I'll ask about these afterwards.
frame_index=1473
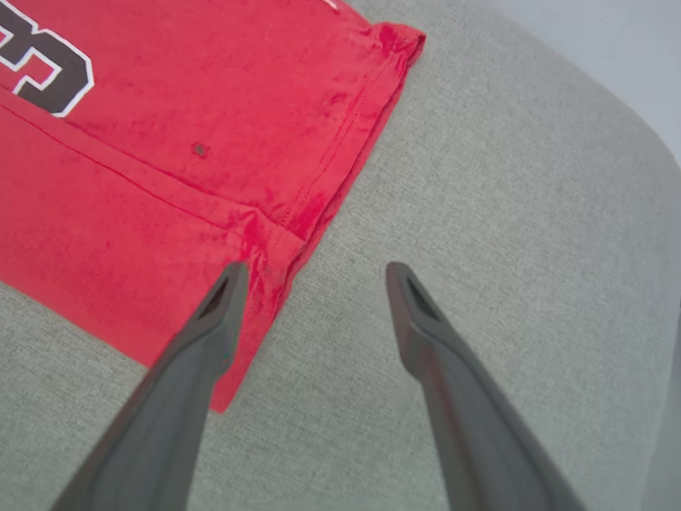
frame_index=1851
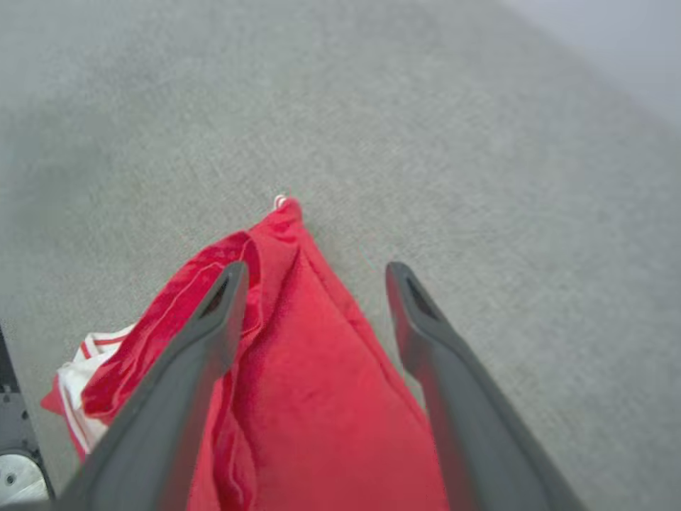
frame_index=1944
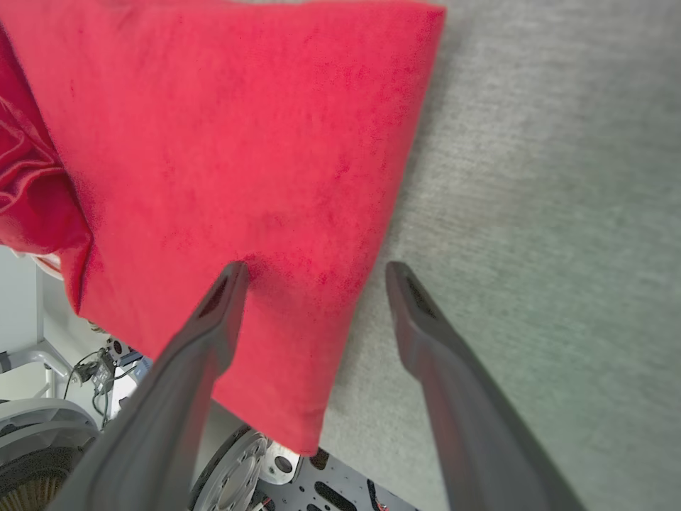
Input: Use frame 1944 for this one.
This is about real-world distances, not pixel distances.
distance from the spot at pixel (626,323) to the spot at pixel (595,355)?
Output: ~11 millimeters
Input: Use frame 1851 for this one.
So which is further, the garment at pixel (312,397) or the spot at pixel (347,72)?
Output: The spot at pixel (347,72)
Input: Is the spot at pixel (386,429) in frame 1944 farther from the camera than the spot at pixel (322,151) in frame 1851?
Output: No
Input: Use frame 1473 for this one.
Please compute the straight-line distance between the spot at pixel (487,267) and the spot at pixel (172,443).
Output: ~209 millimeters
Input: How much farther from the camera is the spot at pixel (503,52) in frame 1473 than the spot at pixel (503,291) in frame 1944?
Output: 178 millimeters
